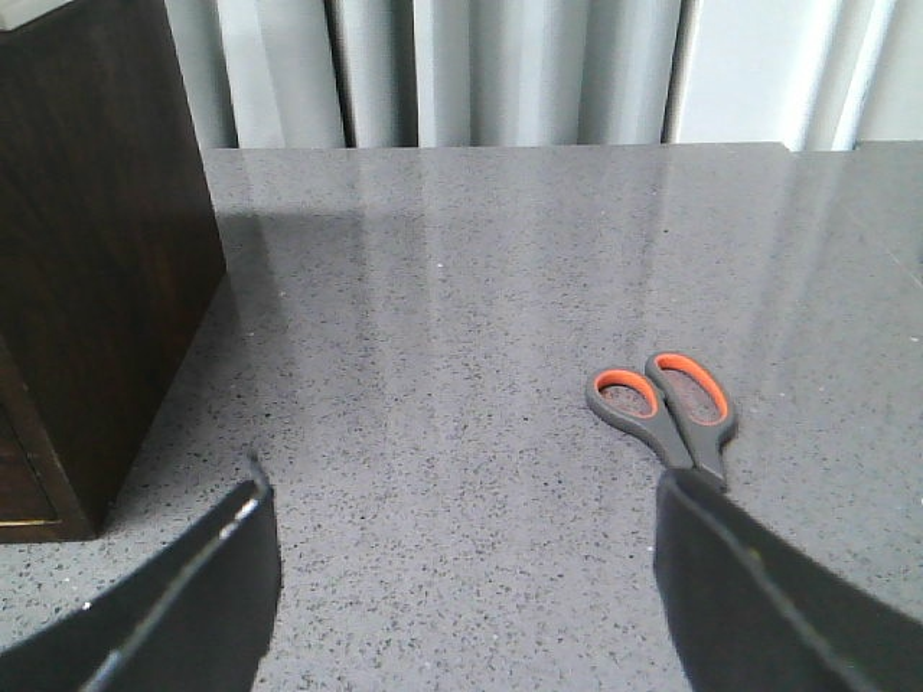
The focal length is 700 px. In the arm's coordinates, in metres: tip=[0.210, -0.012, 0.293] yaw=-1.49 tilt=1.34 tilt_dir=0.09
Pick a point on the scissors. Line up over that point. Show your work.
Scissors: at (687, 440)
Where the gripper would land: below the picture
Error right in the picture ≈ 0.112 m
Error up in the picture ≈ 0.195 m
Picture right, in the arm's axes = (cos(yaw), sin(yaw)) = (cos(-1.49), sin(-1.49)) = (0.081, -0.997)
Picture up, in the arm's axes = (-sin(yaw), cos(yaw)) = (0.997, 0.081)
Move = error right × picture right + error up × picture up = 0.112 × (0.081, -0.997) + 0.195 × (0.997, 0.081) = (0.203, -0.096) m
New position = tip + move = (0.210, -0.012) + (0.203, -0.096) = (0.413, -0.108) m
Distance to move = √(0.203² + (-0.096)²) = 0.225 m
Lined up before the move (within 0.02 m)? 0.225 ≥ 0.02, so no
